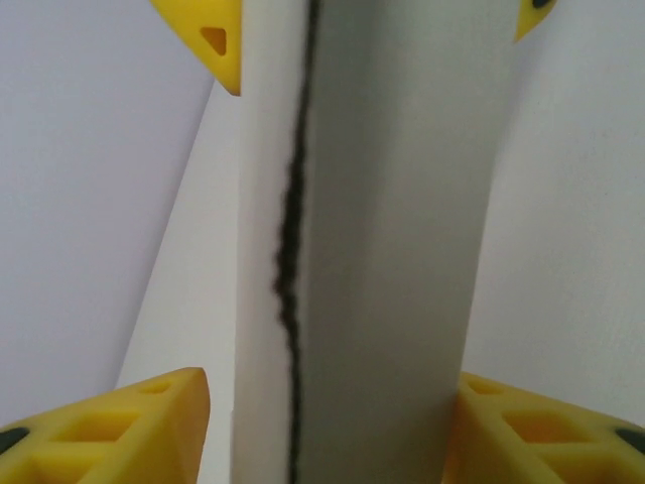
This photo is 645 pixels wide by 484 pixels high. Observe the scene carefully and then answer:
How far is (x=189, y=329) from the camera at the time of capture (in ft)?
1.350

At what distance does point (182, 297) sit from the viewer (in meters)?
0.446

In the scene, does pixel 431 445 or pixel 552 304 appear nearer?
pixel 431 445

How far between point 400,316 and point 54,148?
0.544 metres

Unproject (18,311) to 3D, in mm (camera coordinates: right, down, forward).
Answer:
(-370, 85, 481)

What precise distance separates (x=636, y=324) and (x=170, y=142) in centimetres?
55.9

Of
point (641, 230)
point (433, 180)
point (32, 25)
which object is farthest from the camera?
point (32, 25)

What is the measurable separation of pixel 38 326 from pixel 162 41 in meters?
0.407

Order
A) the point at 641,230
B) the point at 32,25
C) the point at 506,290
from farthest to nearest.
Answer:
the point at 32,25
the point at 506,290
the point at 641,230

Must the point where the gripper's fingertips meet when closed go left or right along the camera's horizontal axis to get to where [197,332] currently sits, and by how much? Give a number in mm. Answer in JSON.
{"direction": "left", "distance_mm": 125}

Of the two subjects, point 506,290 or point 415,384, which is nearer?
point 415,384

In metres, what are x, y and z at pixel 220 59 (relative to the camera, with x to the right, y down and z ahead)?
(-0.021, -0.039, 0.084)

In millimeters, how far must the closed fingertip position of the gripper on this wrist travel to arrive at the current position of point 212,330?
306

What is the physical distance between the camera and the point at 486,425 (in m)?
0.065

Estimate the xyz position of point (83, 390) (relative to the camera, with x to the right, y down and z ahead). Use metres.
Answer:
(-0.327, 0.206, 0.542)

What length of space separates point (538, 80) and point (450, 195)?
0.184 m

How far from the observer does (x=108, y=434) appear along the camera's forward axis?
0.236ft

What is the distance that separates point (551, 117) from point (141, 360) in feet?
1.607

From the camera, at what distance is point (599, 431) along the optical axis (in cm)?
6.3

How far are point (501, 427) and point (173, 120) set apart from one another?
1.921ft

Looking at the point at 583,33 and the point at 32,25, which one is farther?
the point at 32,25

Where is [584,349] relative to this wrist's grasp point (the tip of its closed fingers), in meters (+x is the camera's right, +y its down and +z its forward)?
(0.104, 0.009, 0.064)

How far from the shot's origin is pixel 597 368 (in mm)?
152

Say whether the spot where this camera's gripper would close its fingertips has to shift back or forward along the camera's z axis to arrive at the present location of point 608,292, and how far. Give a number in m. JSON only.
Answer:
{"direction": "forward", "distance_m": 0.063}

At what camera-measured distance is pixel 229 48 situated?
80 mm

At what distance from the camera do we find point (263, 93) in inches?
2.42

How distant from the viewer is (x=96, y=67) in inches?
19.25
